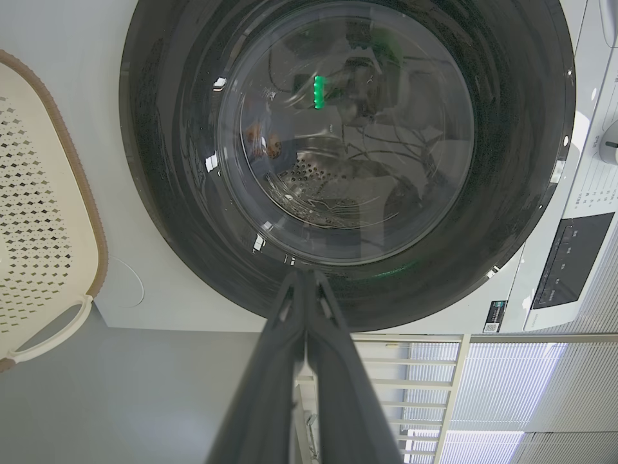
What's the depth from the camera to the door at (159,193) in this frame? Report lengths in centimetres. 34.5 centimetres
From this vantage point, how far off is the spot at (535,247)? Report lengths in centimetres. 37.2 centimetres
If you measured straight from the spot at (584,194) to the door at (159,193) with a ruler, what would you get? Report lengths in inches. 18.6 inches
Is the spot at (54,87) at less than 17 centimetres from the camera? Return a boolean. false
